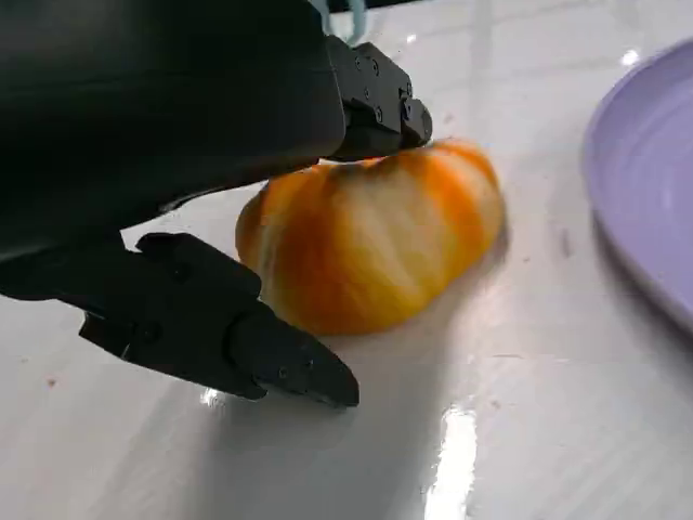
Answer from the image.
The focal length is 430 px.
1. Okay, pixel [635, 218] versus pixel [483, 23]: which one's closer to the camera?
pixel [635, 218]
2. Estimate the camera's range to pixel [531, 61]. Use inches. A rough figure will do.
11
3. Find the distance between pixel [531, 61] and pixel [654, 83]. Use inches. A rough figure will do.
4
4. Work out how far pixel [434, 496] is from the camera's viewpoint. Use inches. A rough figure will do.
5
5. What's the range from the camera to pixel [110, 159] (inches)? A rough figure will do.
2
